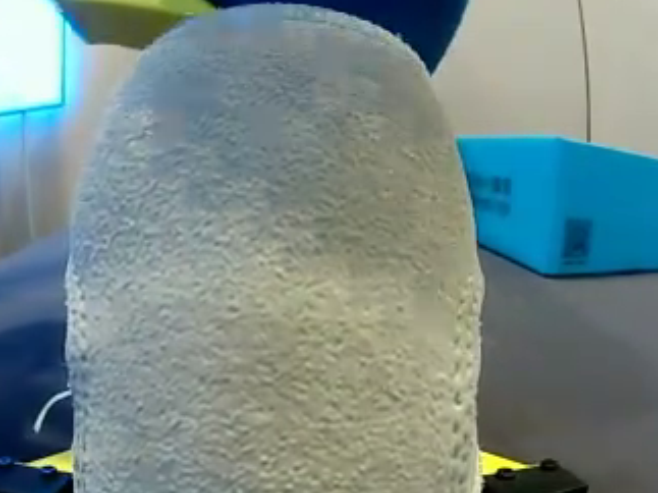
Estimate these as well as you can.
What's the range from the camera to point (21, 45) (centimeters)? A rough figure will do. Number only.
145
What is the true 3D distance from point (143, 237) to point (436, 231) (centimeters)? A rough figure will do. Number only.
5
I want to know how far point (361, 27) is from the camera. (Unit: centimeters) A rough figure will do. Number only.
7
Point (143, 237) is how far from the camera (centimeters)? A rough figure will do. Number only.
6
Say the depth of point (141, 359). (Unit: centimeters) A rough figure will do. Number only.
6
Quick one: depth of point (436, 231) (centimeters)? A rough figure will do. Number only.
7
